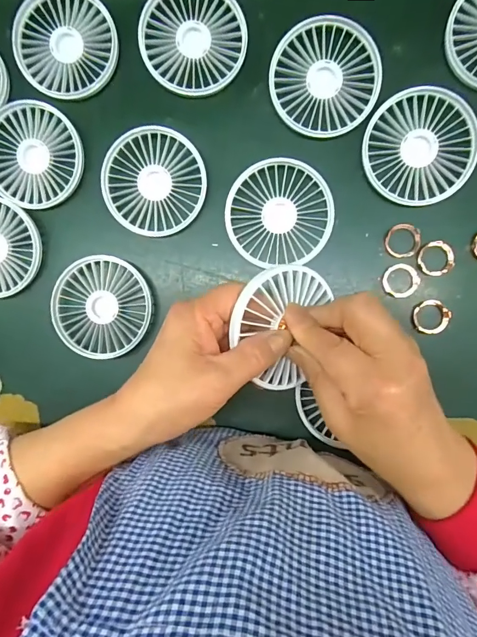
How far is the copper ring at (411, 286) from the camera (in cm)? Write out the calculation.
Endpoints: (381, 280), (420, 280)
Actual size ≈ 3.3 cm
Size in pixels = 420 - 381 = 39 px
Focal length ≈ 410 px
Distance = focal length * actual size / size in pixels = 410 * 3.3 / 39 = 34.7 cm
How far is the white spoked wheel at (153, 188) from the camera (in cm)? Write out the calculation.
Endpoints: (153, 125), (153, 238)
Actual size ≈ 9.6 cm
Size in pixels = 238 - 125 = 113 px
Distance = focal length * actual size / size in pixels = 410 * 9.6 / 113 = 34.8 cm
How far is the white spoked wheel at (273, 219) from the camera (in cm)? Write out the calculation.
Endpoints: (280, 157), (279, 265)
Actual size ≈ 9.1 cm
Size in pixels = sqrt((280 - 279)^2 + (265 - 157)^2) = 108 px
Distance = focal length * actual size / size in pixels = 410 * 9.1 / 108 = 34.5 cm
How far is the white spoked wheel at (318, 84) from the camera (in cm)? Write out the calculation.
Endpoints: (325, 15), (325, 138)
Actual size ≈ 10.1 cm
Size in pixels = 138 - 15 = 123 px
Distance = focal length * actual size / size in pixels = 410 * 10.1 / 123 = 33.7 cm
